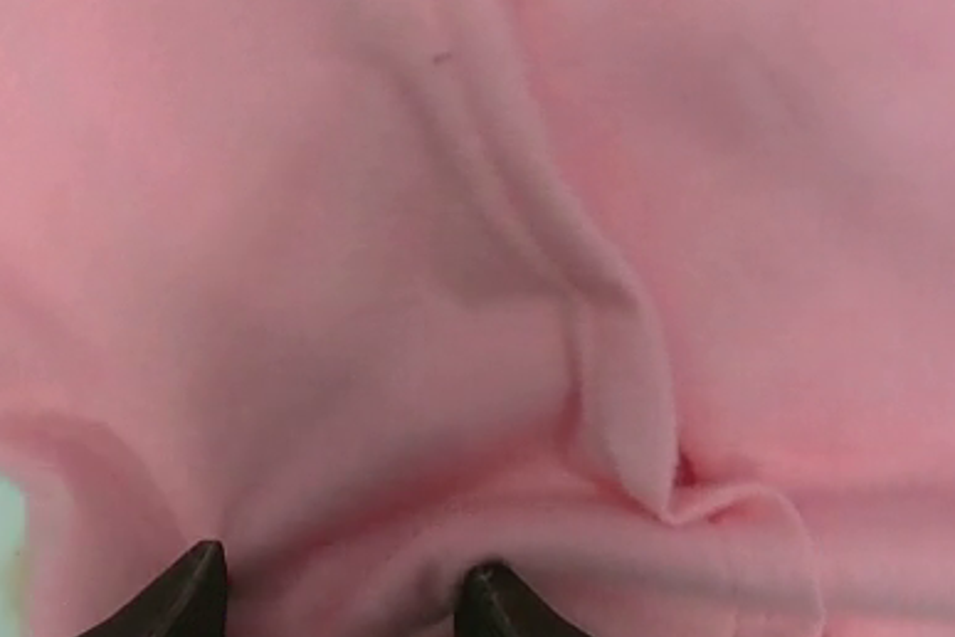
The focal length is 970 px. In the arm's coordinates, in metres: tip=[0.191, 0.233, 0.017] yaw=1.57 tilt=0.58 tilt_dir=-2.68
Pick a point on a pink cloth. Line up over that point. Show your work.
Pink cloth: at (628, 216)
Spot straight below the gripper: (347, 546)
Offset right in the picture ≈ 0.038 m
Offset up in the picture ≈ 0.052 m
Picture right, in the arm's axes = (cos(yaw), sin(yaw)) = (cos(1.57), sin(1.57)) = (0.001, 1.000)
Picture up, in the arm's axes = (-sin(yaw), cos(yaw)) = (-1.000, 0.001)
Move = offset right * picture right + offset up * picture up = 0.038 * (0.001, 1.000) + 0.052 * (-1.000, 0.001) = (-0.052, 0.038) m
Goal = tip + move = (0.191, 0.233) + (-0.052, 0.038) = (0.139, 0.271) m
Distance to move = sqrt((-0.052)^2 + 0.038^2) = 0.064 m
Lined up already (within 0.02 m)? 0.064 >= 0.02, so no
